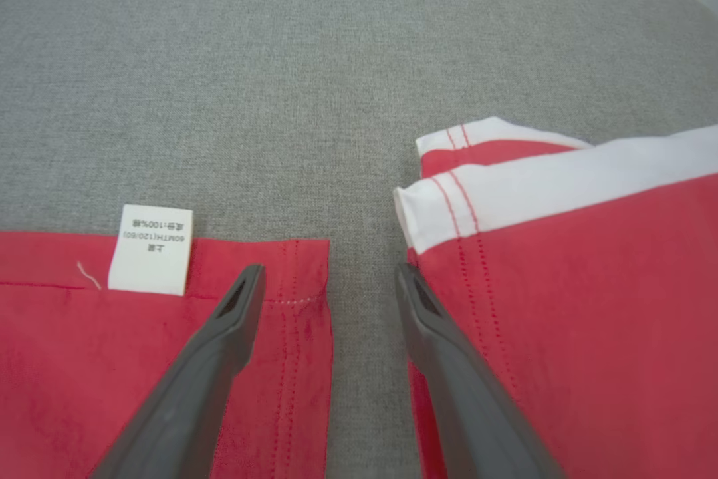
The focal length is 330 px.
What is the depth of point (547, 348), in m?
0.088
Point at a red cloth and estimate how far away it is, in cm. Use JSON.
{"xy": [46, 351], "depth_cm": 11.0}
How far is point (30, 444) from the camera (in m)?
0.101
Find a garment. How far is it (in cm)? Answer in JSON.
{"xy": [587, 253], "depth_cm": 9.0}
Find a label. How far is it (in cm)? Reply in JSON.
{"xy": [149, 265], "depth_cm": 11.9}
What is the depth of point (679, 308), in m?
0.091
